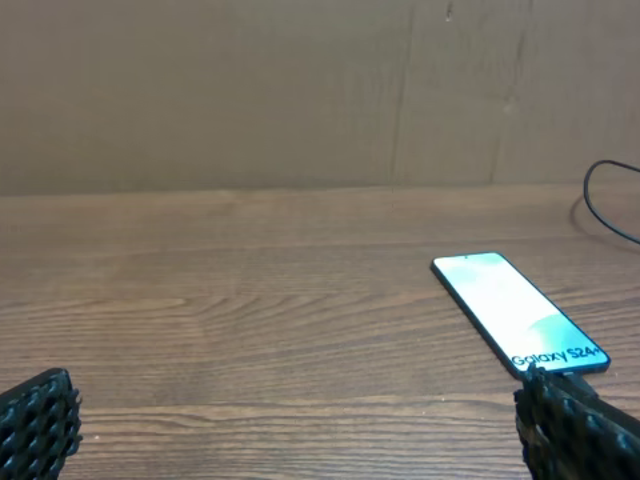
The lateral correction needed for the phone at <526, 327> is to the right.
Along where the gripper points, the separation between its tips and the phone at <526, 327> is 21.1 centimetres.
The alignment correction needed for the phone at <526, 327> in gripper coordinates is 19.5 centimetres to the right and 14.3 centimetres down.
